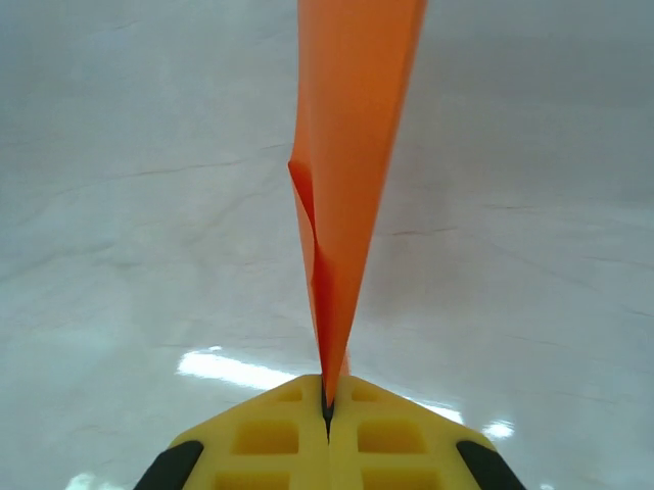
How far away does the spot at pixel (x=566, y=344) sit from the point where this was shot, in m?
0.184 m.
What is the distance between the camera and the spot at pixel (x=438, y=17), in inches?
7.2 in.
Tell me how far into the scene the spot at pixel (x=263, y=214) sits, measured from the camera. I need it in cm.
21.1 cm.
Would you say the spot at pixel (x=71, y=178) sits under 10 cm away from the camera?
No.
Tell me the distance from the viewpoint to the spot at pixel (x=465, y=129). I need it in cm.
18.5 cm.
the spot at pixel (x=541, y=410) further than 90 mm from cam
Yes.
